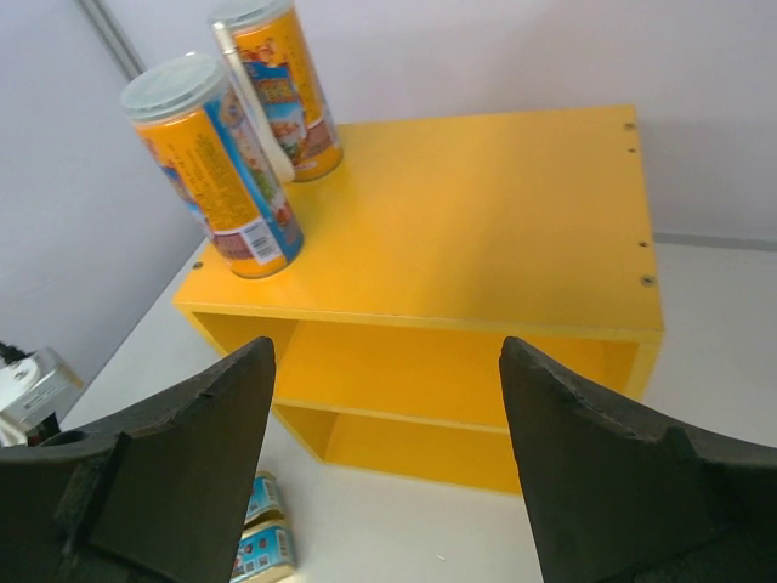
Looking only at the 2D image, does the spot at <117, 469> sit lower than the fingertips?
yes

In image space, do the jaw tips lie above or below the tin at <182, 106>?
below

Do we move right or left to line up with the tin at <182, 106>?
left

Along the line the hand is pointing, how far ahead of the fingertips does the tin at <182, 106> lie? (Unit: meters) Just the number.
0.17

